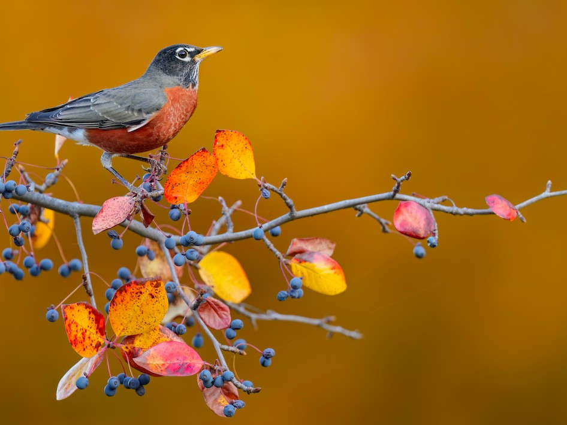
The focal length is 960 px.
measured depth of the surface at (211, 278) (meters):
0.995
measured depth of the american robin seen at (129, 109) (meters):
0.934
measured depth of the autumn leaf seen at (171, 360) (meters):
0.816
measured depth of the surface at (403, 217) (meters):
0.856
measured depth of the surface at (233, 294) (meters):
0.991
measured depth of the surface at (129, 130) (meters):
0.917
